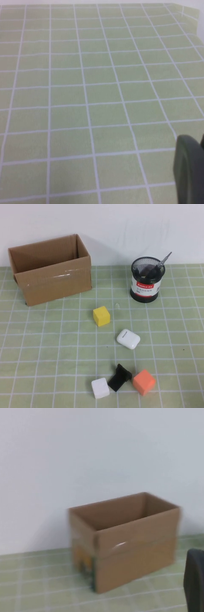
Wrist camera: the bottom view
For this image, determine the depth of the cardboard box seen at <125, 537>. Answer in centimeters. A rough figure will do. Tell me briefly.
The cardboard box seen at <125, 537> lies at roughly 44 cm from the camera.
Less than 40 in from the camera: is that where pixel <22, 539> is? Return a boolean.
true
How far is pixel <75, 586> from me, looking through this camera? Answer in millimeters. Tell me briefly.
The distance between the lens and pixel <75, 586> is 494 mm.
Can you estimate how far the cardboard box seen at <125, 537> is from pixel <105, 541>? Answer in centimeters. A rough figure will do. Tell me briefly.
The distance from pixel <105, 541> to the cardboard box seen at <125, 537> is 4 cm.
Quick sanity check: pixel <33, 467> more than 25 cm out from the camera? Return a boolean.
true
